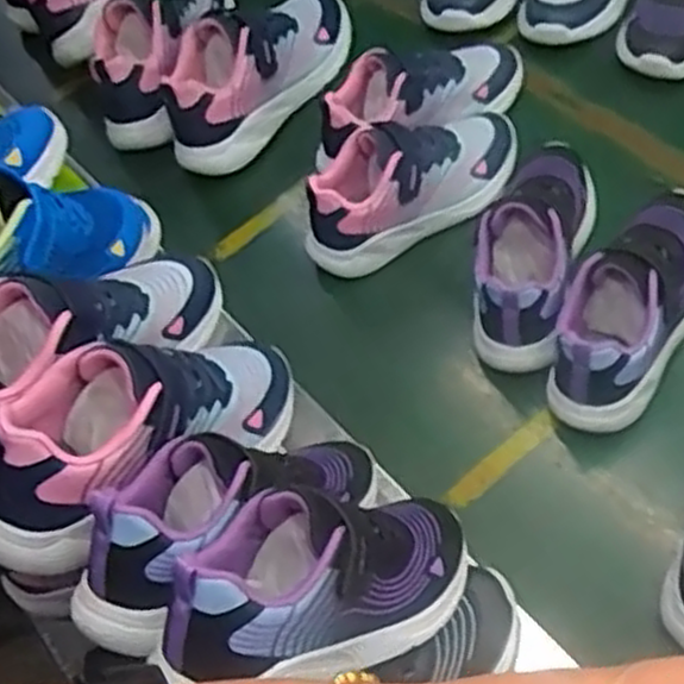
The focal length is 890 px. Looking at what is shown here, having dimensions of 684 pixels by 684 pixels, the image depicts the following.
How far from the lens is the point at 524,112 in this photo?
0.861 metres

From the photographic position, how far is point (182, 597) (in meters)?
0.415

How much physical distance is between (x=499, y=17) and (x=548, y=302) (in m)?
0.382

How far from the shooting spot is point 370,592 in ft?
1.493

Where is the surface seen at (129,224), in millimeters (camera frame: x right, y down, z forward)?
(-172, -93, 747)

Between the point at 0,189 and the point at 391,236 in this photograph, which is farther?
the point at 391,236

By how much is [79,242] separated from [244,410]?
0.196 meters

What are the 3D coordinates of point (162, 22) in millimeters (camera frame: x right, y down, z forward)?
(-178, -316, 937)

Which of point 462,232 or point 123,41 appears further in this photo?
point 123,41

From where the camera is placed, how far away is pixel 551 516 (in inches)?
25.00

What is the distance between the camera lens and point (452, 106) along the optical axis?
32.58 inches

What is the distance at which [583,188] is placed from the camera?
2.452 feet

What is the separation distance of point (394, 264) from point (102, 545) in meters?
0.415

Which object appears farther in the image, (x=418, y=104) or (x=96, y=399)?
(x=418, y=104)

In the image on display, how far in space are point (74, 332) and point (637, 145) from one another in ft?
1.788

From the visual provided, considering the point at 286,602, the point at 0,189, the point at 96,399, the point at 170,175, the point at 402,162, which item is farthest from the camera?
the point at 170,175

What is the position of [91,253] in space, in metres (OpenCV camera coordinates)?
(-0.189, -0.064, 0.695)

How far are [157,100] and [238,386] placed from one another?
42.5 cm

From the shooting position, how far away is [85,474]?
50.4cm

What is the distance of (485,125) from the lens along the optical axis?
0.803 meters

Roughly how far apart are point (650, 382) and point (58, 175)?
50.3 centimetres

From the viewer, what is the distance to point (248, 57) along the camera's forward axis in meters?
0.849

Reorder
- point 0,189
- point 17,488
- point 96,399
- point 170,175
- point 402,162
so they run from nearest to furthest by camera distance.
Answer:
point 17,488, point 96,399, point 0,189, point 402,162, point 170,175
